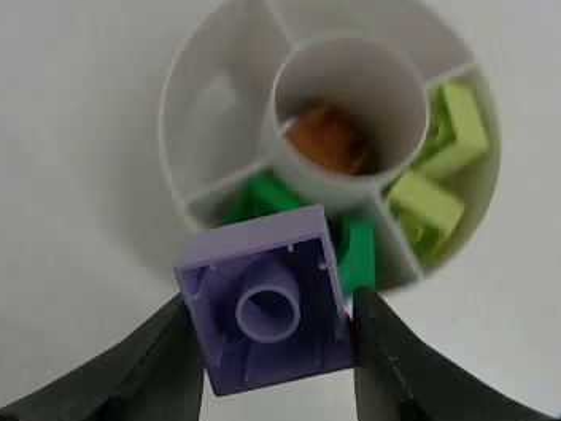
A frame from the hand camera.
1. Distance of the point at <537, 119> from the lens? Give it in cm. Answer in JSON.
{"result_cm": 38.4}
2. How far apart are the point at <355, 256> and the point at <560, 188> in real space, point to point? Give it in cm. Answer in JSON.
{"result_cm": 18.4}
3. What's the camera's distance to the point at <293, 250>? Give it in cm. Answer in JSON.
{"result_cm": 13.4}
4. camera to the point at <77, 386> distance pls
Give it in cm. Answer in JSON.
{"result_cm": 8.9}
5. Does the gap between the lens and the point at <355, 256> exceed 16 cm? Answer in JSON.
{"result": true}
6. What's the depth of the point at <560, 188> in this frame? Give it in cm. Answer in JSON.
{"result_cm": 37.6}
